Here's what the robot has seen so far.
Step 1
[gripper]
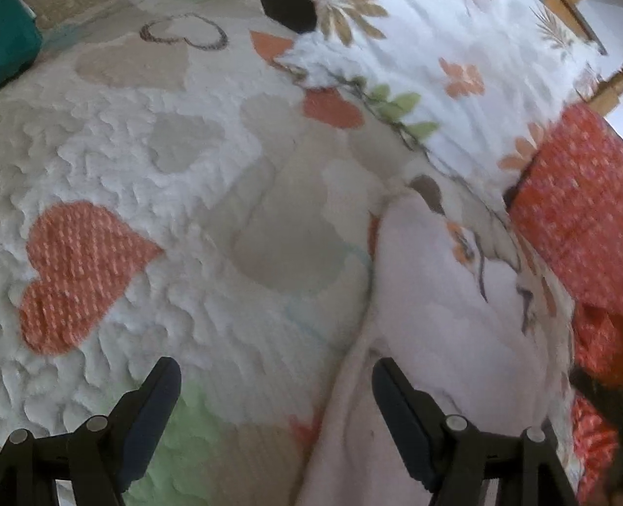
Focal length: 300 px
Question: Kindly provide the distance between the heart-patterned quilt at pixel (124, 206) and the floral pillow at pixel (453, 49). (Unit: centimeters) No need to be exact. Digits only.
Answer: 43

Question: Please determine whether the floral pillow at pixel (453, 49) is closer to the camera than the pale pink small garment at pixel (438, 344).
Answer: Nope.

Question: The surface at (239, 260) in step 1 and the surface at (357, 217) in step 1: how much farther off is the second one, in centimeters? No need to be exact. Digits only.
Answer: 8

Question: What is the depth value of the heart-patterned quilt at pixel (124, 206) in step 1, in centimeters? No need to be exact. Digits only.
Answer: 16

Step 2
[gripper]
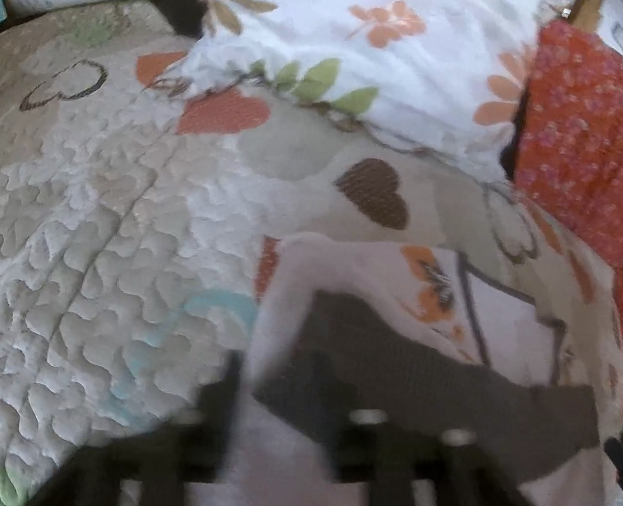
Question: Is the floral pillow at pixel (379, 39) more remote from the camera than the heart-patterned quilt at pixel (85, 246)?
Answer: Yep.

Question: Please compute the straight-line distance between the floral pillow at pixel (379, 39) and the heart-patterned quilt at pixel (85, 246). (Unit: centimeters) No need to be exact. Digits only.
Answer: 31

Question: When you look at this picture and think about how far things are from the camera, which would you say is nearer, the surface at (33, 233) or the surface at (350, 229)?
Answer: surface at (33, 233)

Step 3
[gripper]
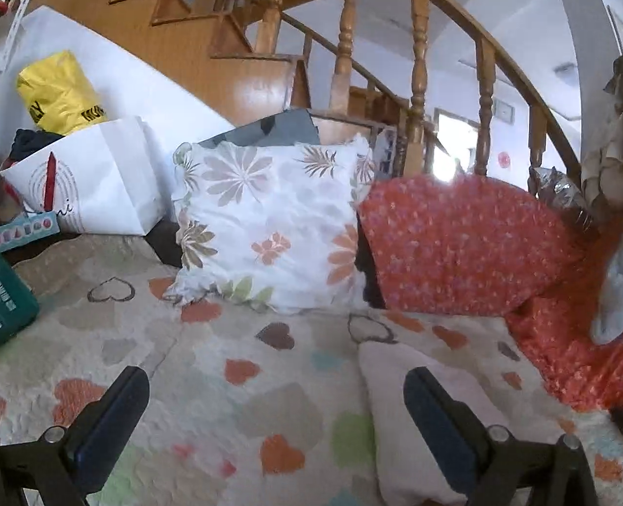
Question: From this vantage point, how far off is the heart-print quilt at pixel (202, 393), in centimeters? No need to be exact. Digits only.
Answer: 36

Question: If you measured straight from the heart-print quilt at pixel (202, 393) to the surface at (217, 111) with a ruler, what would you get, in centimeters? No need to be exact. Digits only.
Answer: 76

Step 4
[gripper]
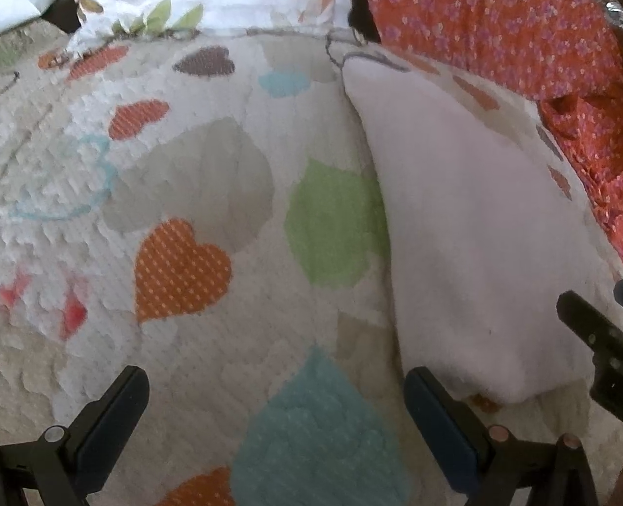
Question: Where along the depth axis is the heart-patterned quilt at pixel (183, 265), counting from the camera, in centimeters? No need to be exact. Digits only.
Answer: 15

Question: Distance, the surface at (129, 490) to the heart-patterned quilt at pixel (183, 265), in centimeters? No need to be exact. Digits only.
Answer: 12

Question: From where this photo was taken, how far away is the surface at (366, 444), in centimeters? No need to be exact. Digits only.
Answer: 12

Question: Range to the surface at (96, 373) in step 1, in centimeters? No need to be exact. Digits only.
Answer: 11

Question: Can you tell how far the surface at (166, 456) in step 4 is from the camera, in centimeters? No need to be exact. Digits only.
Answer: 10

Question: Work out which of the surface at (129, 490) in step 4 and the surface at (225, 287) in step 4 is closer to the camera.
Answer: surface at (129, 490) in step 4

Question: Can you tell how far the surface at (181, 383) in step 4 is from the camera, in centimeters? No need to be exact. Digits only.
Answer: 12

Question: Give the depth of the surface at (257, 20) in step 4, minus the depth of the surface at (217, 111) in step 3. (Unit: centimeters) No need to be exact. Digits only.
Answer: -47

